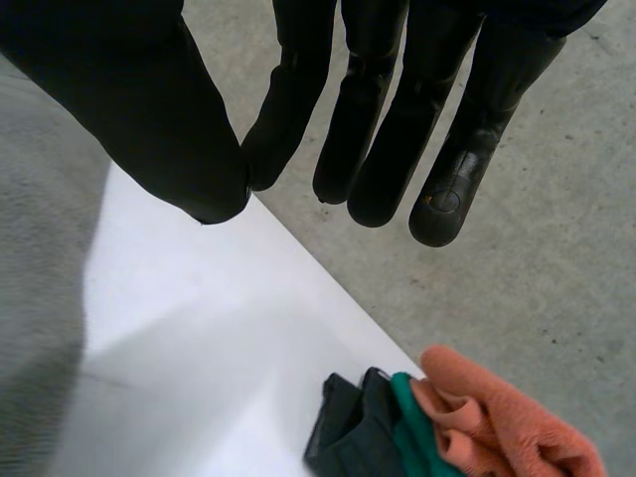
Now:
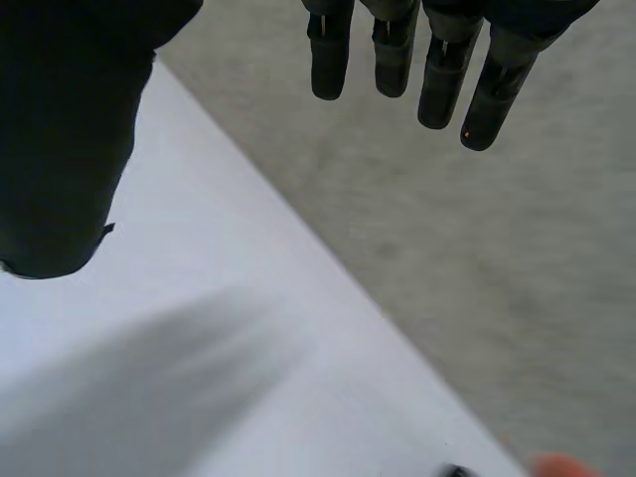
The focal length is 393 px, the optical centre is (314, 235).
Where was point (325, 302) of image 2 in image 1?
[277, 259]
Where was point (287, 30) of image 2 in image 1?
[235, 22]
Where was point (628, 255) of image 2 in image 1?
[509, 212]
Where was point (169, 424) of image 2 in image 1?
[171, 334]
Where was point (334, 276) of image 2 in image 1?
[285, 239]
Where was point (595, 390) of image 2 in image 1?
[488, 315]
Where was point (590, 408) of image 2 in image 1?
[485, 330]
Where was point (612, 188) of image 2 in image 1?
[498, 159]
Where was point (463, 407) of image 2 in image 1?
[393, 339]
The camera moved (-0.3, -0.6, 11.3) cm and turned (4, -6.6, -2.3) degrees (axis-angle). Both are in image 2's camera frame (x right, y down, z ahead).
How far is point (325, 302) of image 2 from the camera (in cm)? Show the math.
In image 1: (277, 259)
Lens distortion: small
Without the rotation = (277, 259) rotated by (-4, 6.6, 2.3) degrees = (321, 286)
Parallax in y = 286 - 302 = -16 px
Pixels from centre = 286 - 235 = 51 px
Depth = (focal length * move down - pixels from centre * move ahead) / parallax = (393 * (-0.6) - 51 * 11.3) / (-16) = (-235.8 - 576.3) / (-16) = -812.1 / (-16) = 50.8 cm
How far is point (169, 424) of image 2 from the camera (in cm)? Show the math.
In image 1: (171, 334)
Lens distortion: small
Without the rotation = (171, 334) rotated by (-4, 6.6, 2.3) degrees = (214, 355)
Parallax in y = 355 - 424 = -69 px
Pixels from centre = 355 - 235 = 120 px
Depth = (focal length * move down - pixels from centre * move ahead) / parallax = (393 * (-0.6) - 120 * 11.3) / (-69) = (-235.8 - 1356) / (-69) = -1591.8 / (-69) = 23.1 cm
